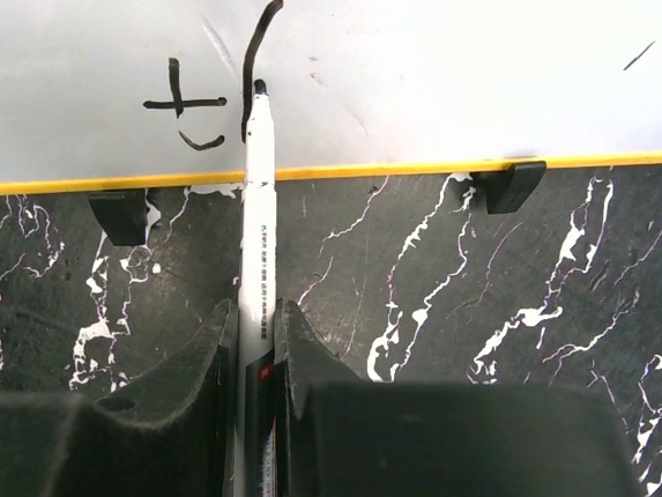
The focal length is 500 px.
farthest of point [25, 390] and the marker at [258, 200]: point [25, 390]
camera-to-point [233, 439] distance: 0.114 m
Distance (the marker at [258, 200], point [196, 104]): 0.039 m
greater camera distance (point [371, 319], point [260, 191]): point [371, 319]
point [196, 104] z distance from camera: 0.150 m
